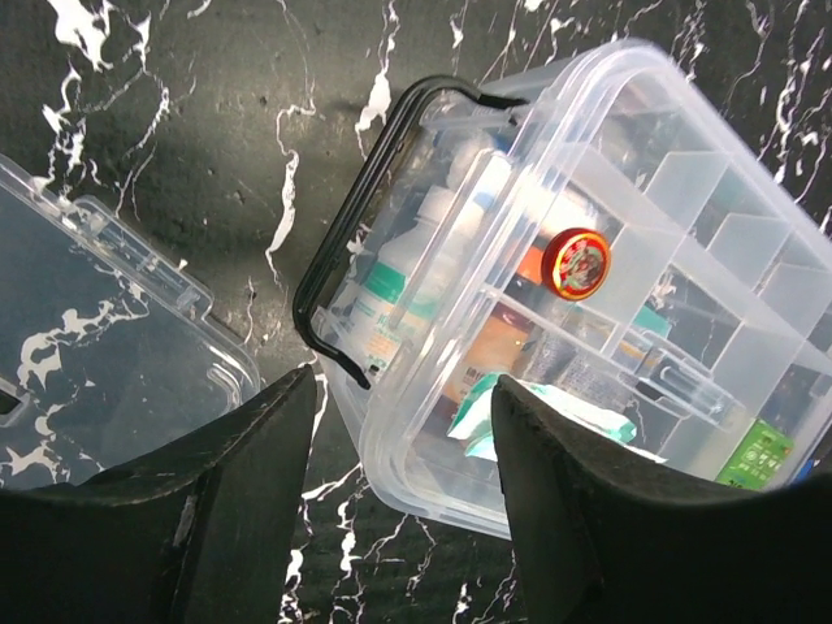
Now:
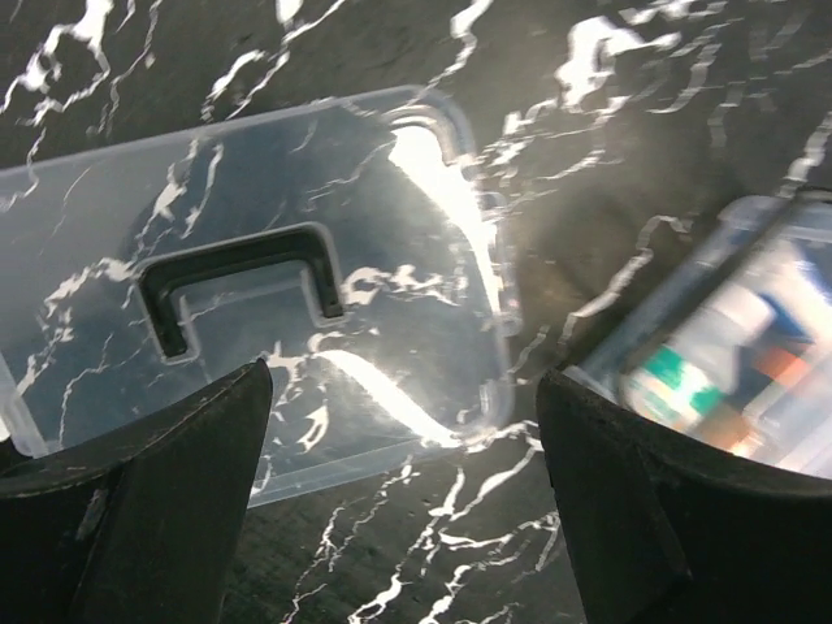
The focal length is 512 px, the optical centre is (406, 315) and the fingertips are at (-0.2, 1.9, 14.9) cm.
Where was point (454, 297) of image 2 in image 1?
[139, 308]
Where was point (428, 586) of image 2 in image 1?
[324, 537]
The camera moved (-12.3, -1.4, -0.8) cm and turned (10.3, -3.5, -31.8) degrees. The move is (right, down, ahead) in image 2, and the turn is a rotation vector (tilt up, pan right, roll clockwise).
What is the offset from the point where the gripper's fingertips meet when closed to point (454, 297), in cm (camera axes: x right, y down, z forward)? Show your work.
Match in image 1: (139, 308)
Lens distortion: small
Without the rotation = (139, 308) rotated by (-10.3, 3.5, 31.8) degrees = (196, 268)
Disparity in x = 196 - 454 = -258 px
Pixels from centre = 196 - 406 = -210 px
Depth = (focal length * move right - pixels from centre * move ahead) / disparity = (512 * (-12.3) - (-210) * (-0.8)) / (-258) = (-6297.6 - 168) / (-258) = -6465.6 / (-258) = 25.1 cm
Right of the camera = (x - centre x) * depth / focal length = (454 - 406) * 25.1 / 512 = 2.4 cm
Down from the camera = (y - centre y) * depth / focal length = (297 - 315) * 25.1 / 512 = -0.9 cm
Offset = (right, down, depth) - fingertips = (2.4, -0.9, 25.1) - (-0.2, 1.9, 14.9) = (2.6, -2.8, 10.2) cm
Is that point where the fingertips would close? no
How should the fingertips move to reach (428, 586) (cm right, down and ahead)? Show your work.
Match in image 1: (324, 537)
Lens distortion: small
Without the rotation = (324, 537) rotated by (-10.3, 3.5, 31.8) degrees = (211, 570)
Disparity in x = 211 - 428 = -217 px
Pixels from centre = 211 - 406 = -195 px
Depth = (focal length * move right - pixels from centre * move ahead) / disparity = (512 * (-12.3) - (-195) * (-0.8)) / (-217) = (-6297.6 - 156) / (-217) = -6453.6 / (-217) = 29.7 cm
Right of the camera = (x - centre x) * depth / focal length = (428 - 406) * 29.7 / 512 = 1.3 cm
Down from the camera = (y - centre y) * depth / focal length = (586 - 315) * 29.7 / 512 = 15.7 cm
Offset = (right, down, depth) - fingertips = (1.3, 15.7, 29.7) - (-0.2, 1.9, 14.9) = (1.5, 13.8, 14.8) cm
Is that point where the fingertips would close? no
